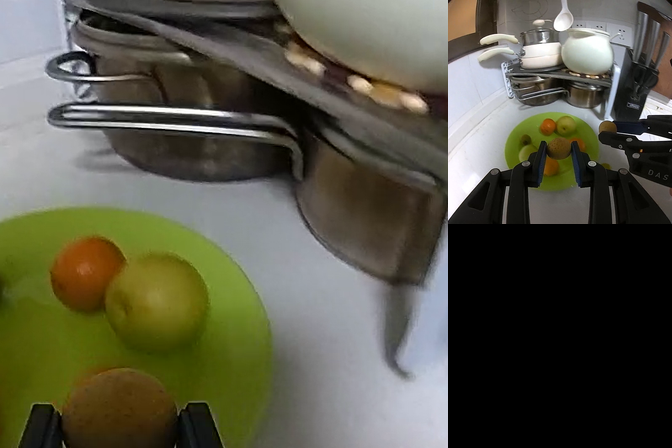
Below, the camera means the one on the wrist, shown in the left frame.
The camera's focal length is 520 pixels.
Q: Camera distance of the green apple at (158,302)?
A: 23.5cm
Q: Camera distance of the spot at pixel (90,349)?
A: 25.7cm
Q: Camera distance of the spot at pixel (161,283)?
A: 23.8cm
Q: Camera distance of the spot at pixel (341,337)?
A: 28.0cm
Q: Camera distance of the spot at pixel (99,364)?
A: 25.0cm
